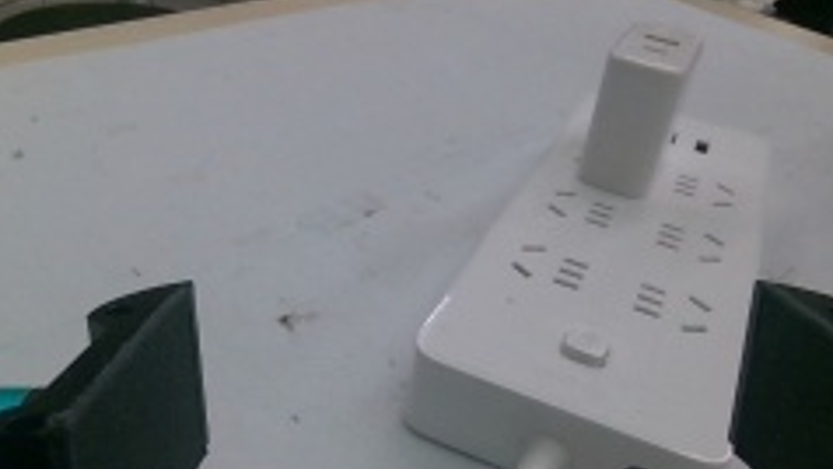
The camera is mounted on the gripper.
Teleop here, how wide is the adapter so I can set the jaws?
0.028 m.
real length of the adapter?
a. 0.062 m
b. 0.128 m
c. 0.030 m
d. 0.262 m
a.
